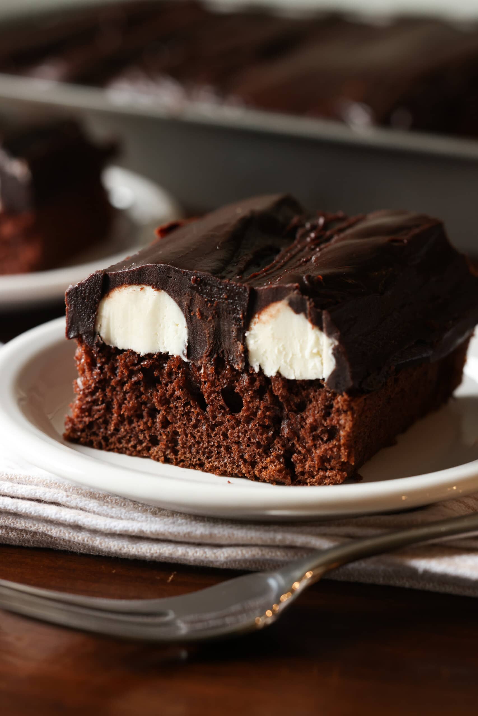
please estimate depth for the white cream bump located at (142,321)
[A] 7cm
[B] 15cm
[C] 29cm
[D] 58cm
[C]
